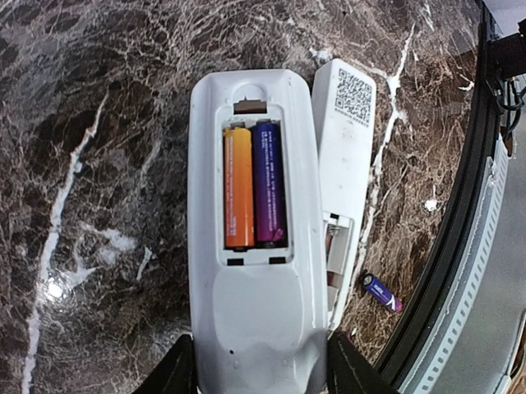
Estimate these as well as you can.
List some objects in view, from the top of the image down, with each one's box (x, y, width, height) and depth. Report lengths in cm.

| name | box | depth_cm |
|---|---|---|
| purple battery | [252, 123, 35, 124] | 9.7 |
| orange battery | [224, 127, 31, 122] | 9.7 |
| purple battery | [361, 273, 42, 39] | 16.1 |

